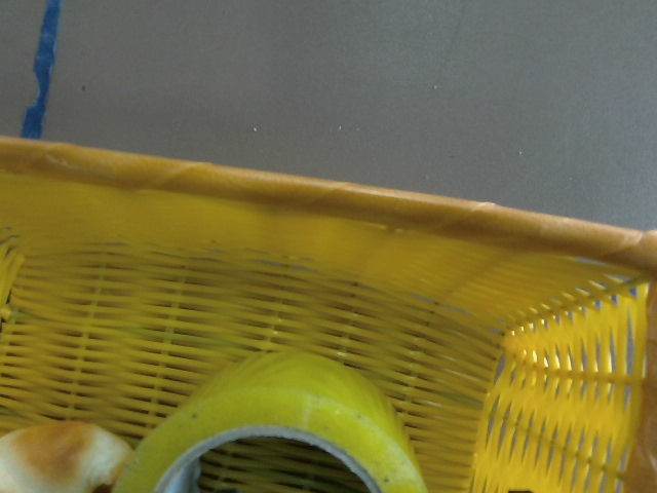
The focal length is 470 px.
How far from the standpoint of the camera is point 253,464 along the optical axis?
0.649 feet

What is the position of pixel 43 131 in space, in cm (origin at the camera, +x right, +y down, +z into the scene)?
(-13.3, -5.2, 22.0)

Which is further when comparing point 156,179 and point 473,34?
point 473,34

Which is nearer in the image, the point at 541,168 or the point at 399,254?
the point at 399,254

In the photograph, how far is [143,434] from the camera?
0.660ft

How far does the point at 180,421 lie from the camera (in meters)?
0.15

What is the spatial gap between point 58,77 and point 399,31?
15.9cm

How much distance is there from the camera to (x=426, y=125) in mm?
211

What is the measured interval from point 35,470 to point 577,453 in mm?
192

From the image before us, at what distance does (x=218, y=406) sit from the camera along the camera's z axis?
0.489 feet

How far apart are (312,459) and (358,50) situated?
179 mm

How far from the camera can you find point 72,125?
219 mm

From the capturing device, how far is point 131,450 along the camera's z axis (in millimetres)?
190

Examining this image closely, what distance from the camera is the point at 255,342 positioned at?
19.9 centimetres

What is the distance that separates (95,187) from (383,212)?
9.2 cm

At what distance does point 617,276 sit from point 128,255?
7.25 inches

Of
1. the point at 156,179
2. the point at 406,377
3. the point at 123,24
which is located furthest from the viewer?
the point at 123,24

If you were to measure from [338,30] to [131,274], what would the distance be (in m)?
0.14

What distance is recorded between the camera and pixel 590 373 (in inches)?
6.34

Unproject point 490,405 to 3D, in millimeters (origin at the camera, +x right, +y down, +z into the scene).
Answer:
(66, 66, 194)

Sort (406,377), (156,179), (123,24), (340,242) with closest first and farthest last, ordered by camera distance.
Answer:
(156,179)
(340,242)
(406,377)
(123,24)

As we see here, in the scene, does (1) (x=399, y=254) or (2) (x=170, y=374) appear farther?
(2) (x=170, y=374)

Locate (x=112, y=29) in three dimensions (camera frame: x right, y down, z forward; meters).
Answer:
(-0.101, -0.100, 0.221)
